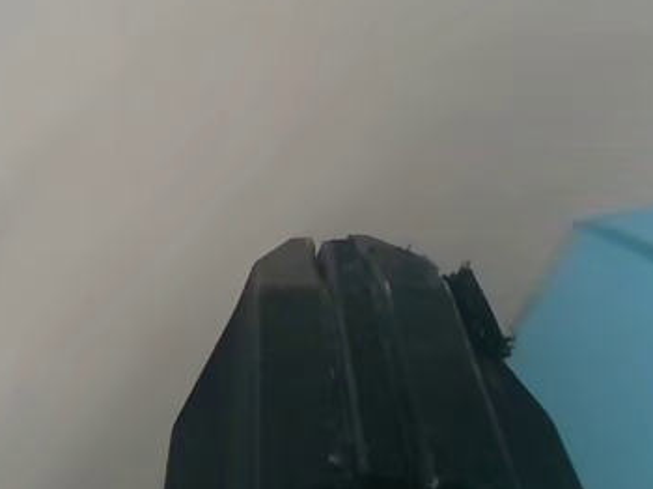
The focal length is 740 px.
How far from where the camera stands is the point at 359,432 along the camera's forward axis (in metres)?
0.060

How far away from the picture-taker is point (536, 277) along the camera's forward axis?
103 millimetres

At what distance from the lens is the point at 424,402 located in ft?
0.201

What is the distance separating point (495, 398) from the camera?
0.064 m

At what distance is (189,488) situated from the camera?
0.059m

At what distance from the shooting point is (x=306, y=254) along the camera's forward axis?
0.270ft

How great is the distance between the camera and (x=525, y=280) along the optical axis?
0.335ft

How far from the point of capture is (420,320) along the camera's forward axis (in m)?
0.067

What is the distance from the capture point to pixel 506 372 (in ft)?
0.218
